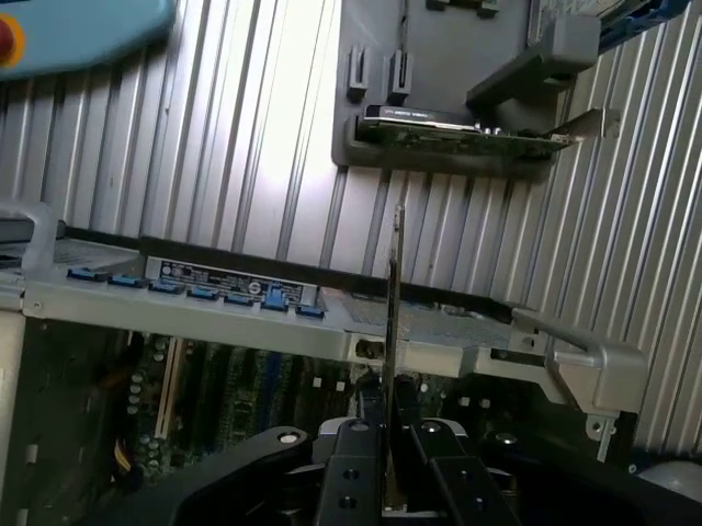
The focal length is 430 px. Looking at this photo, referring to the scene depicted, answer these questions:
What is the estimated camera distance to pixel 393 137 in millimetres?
341

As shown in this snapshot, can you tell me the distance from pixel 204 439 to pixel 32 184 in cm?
25.6

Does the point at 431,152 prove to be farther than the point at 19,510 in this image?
Yes

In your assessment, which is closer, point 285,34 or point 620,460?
point 620,460

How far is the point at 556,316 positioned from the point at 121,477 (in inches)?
15.92

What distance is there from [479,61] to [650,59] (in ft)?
0.59

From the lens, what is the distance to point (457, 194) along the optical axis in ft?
1.32

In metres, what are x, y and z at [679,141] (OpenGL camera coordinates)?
(0.329, 0.126, -0.426)

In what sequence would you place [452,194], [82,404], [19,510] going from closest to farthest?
[19,510], [82,404], [452,194]

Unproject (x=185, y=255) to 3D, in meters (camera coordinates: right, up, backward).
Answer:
(-0.137, 0.010, -0.359)

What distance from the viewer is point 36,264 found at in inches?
8.87

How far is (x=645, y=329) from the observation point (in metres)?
0.44

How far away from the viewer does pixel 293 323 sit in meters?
0.23

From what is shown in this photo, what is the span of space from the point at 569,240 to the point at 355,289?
0.715 feet

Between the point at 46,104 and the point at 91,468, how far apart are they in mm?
290

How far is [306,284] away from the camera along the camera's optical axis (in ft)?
1.22

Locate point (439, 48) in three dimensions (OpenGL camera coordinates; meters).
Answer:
(0.077, 0.191, -0.374)

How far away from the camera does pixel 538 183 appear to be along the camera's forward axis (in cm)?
40.8

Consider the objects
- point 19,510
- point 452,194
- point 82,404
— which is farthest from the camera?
point 452,194

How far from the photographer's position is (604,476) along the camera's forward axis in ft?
0.28

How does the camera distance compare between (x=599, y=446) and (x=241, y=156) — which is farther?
(x=241, y=156)

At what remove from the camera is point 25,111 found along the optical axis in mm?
340

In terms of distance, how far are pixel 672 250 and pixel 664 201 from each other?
0.05 meters
